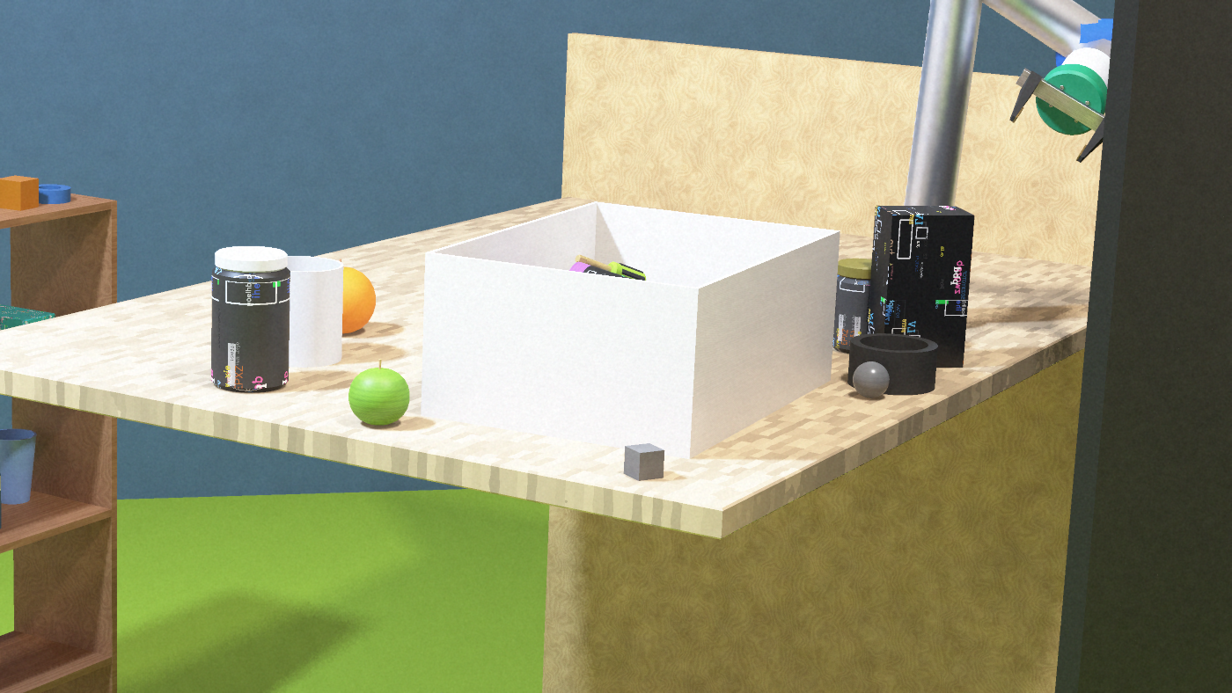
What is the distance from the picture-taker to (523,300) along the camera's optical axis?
247.7 centimetres

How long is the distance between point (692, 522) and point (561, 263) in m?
0.588

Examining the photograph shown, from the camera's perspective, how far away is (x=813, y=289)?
106.10 inches

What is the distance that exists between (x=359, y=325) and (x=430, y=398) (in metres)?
0.375

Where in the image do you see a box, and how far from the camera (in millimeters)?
[922, 276], 2841 millimeters

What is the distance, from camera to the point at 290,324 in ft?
8.942

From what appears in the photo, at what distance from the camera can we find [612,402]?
2.455 meters

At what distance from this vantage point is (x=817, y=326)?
8.928 ft

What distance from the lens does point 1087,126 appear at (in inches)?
113.08

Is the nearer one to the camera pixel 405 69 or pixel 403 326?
pixel 403 326

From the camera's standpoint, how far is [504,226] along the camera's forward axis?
366.5cm

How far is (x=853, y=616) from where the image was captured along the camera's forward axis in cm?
383.6

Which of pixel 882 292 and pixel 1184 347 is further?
pixel 882 292

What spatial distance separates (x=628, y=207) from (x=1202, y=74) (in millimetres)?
839

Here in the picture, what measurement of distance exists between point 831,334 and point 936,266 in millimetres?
167

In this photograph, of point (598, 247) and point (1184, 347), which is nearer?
point (1184, 347)

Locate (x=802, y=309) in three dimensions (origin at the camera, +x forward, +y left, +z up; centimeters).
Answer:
(267.0, -20.0, 4.0)

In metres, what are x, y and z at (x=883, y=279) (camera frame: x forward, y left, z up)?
(2.846, -0.306, 0.077)
